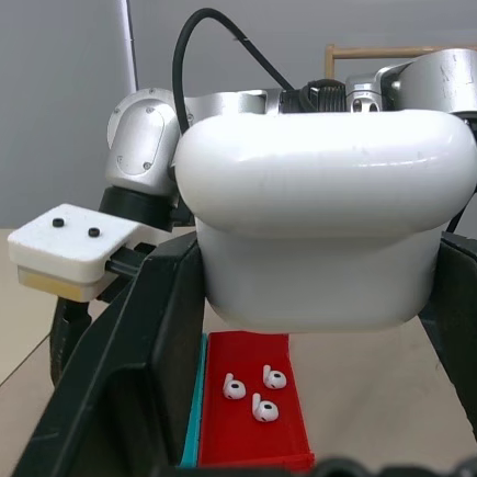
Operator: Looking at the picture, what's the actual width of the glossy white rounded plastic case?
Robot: About 4.7 cm.
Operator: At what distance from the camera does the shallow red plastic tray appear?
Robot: About 28.2 cm.
